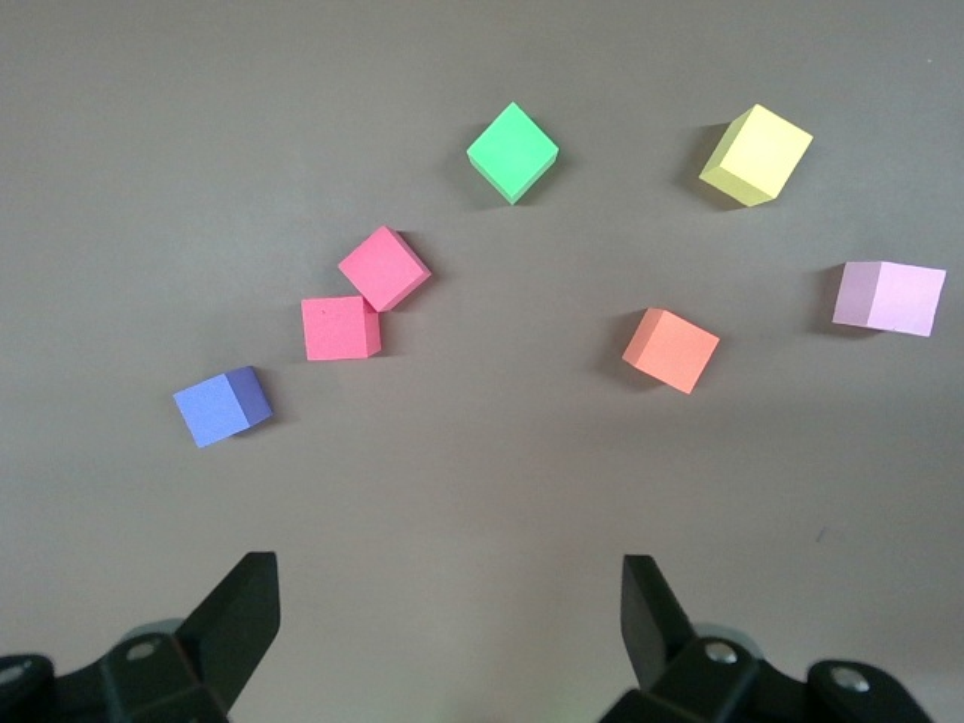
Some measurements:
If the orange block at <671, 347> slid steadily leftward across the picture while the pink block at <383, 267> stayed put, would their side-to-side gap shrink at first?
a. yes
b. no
a
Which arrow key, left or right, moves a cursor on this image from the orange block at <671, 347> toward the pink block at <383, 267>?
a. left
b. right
a
